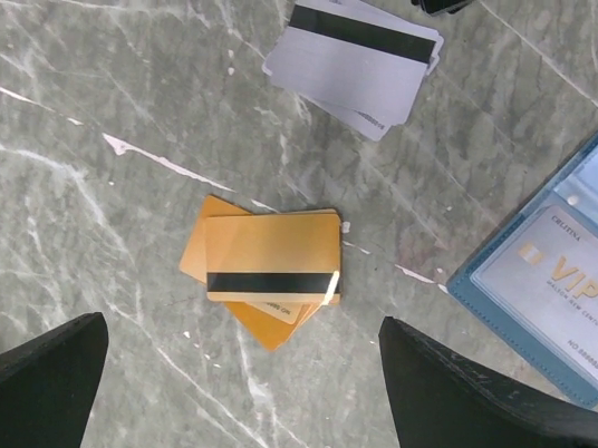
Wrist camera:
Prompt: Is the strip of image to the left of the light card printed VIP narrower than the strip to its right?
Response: no

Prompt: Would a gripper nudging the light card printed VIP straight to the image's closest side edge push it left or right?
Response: right

